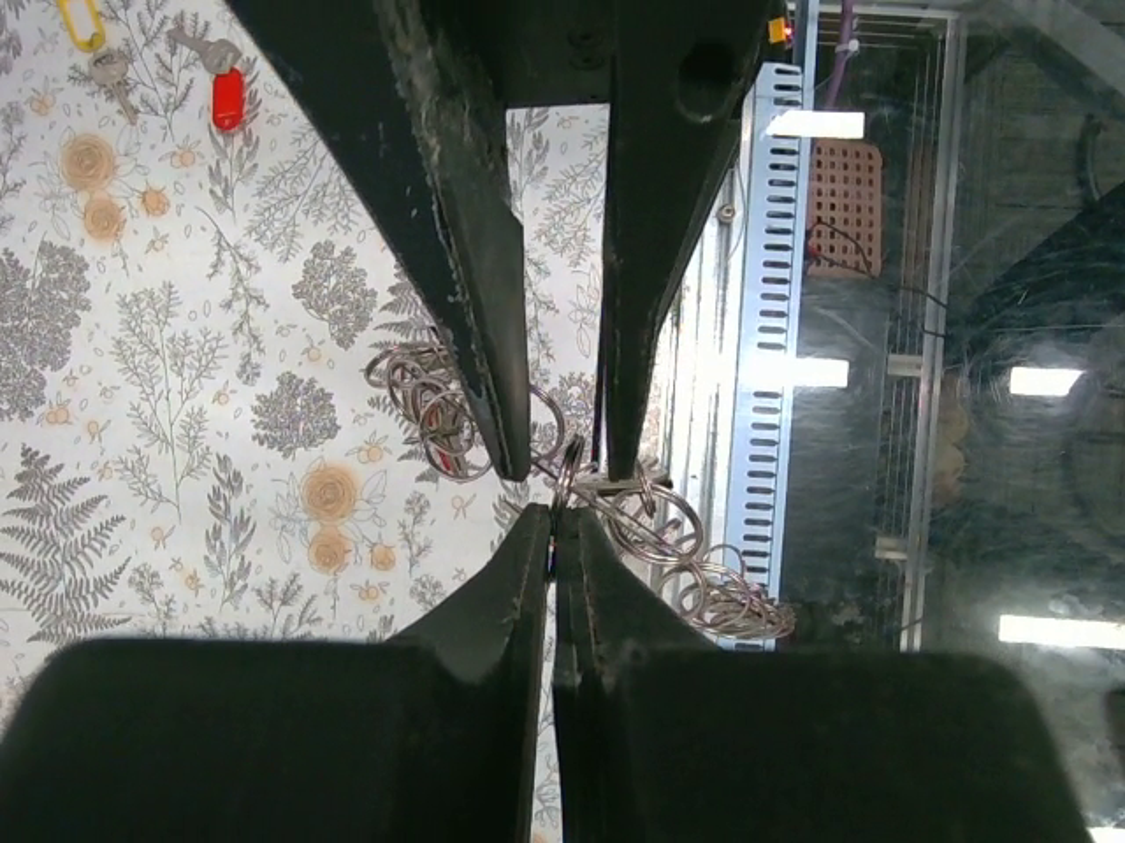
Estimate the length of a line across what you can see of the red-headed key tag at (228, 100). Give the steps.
Real span ≈ 4.2 cm
Edges: (228, 72), (228, 130)
Apparent span = 130 - 72 = 58 px
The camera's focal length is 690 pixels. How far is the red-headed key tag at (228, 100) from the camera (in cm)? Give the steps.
Depth = focal length * real span / apparent span = 690 * 4.2 / 58 = 50.0 cm
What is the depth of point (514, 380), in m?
0.134
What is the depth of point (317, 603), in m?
0.478
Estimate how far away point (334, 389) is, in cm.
47.5
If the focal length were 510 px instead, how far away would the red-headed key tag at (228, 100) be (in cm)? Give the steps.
Depth = focal length * real span / apparent span = 510 * 4.2 / 58 = 36.9 cm
